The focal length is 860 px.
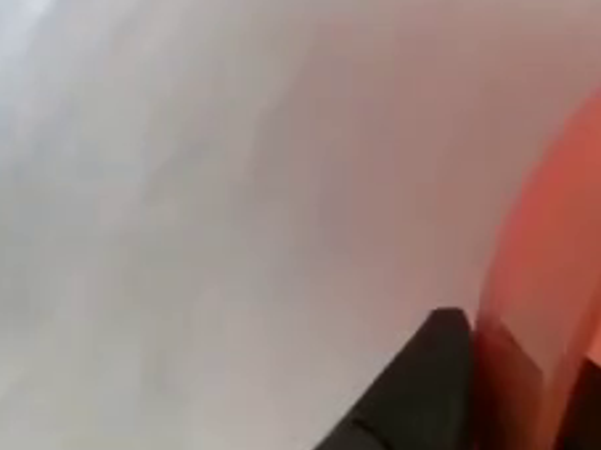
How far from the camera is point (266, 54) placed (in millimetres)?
151

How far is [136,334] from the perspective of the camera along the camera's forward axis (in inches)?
6.31

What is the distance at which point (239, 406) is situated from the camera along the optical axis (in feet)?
0.551

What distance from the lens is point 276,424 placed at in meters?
0.171

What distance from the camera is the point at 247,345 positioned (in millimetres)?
165

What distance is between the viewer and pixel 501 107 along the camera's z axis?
16.1 centimetres

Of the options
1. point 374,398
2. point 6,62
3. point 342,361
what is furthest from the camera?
point 342,361

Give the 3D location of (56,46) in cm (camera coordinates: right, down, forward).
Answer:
(-3.9, -2.9, 14.4)

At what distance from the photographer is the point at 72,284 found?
156mm

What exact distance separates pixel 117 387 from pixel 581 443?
110 mm

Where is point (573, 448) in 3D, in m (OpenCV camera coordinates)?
(0.022, 0.018, 0.069)

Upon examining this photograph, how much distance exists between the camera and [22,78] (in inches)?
5.69

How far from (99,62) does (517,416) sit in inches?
3.75

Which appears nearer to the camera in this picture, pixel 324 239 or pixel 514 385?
pixel 514 385

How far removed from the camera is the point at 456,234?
16.6cm

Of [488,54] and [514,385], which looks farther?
[488,54]

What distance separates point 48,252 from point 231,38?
0.048 meters

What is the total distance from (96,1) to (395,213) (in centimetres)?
6.5

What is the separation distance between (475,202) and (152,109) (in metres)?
0.063

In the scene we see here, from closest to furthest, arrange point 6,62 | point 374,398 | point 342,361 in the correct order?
point 374,398
point 6,62
point 342,361

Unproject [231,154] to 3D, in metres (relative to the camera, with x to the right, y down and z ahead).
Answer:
(-0.012, -0.013, 0.154)

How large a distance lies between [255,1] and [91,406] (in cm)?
7.9

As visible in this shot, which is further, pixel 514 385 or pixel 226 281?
pixel 226 281
